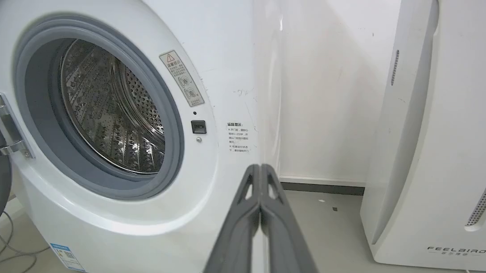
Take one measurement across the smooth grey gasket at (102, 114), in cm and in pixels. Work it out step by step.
Actual span ≈ 33.3 cm
Edges: (36, 23), (158, 192)
Span in pixels = √((158 - 36)² + (192 - 23)²) = 208 px
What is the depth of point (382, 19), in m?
0.641
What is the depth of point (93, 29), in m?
0.303
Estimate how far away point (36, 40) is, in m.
0.326
